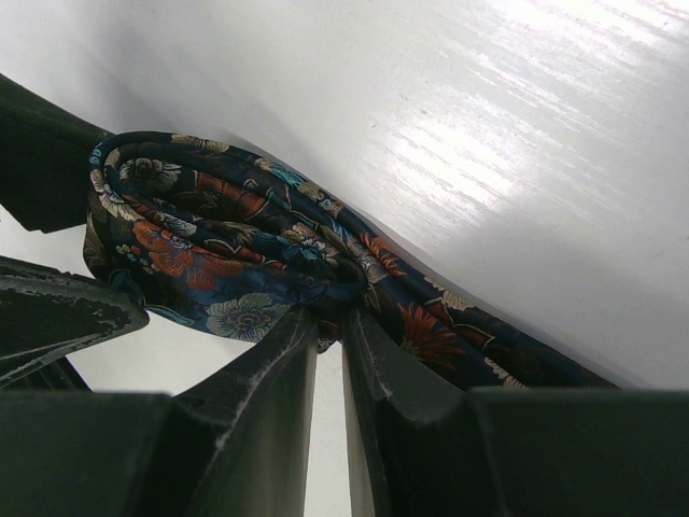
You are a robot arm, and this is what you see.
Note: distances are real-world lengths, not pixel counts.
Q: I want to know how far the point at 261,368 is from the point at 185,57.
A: 13.9 centimeters
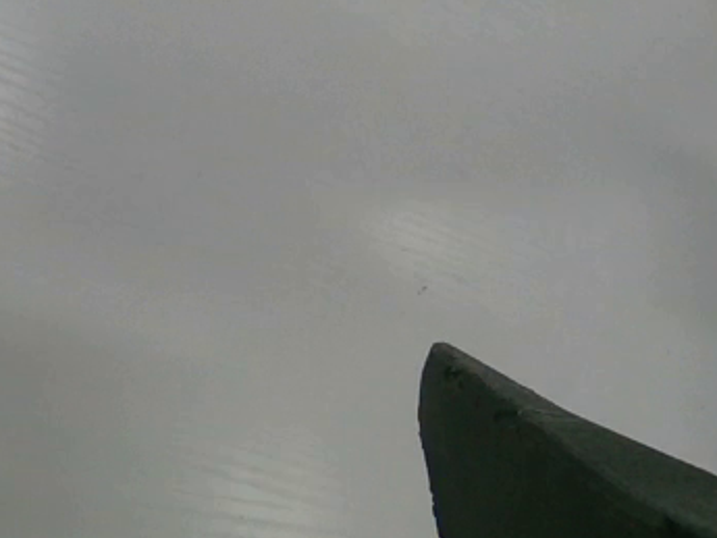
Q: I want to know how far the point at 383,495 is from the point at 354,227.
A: 11.1 centimeters
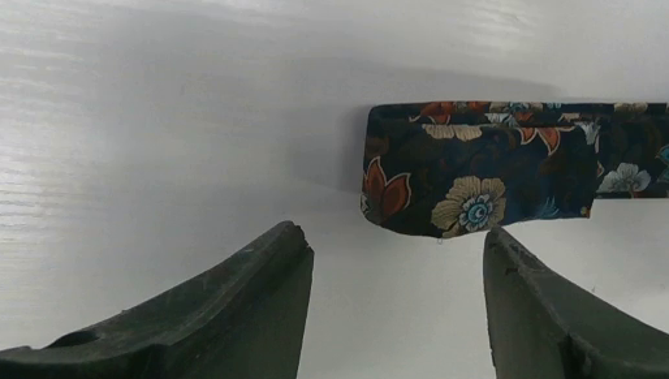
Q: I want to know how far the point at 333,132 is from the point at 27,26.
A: 8.9 centimeters
